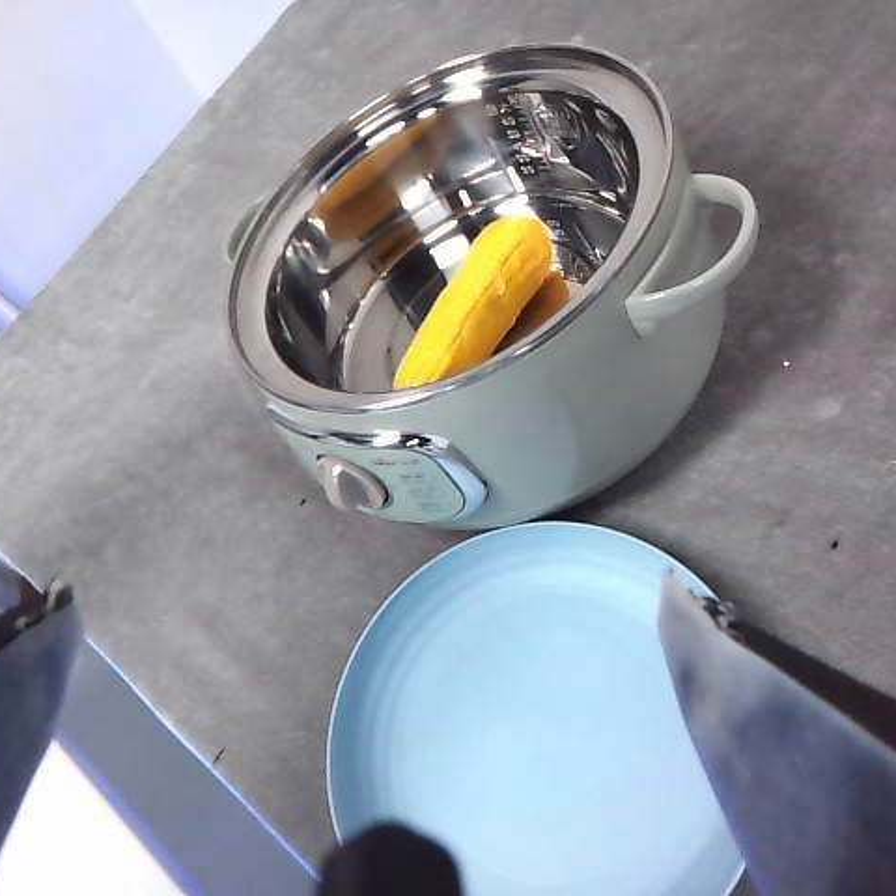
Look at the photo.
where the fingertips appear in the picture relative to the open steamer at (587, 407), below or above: below
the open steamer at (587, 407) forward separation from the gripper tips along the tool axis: 9.4 inches
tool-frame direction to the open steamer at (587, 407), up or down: down
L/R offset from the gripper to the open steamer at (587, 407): 3.7 inches right
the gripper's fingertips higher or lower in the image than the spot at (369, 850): higher
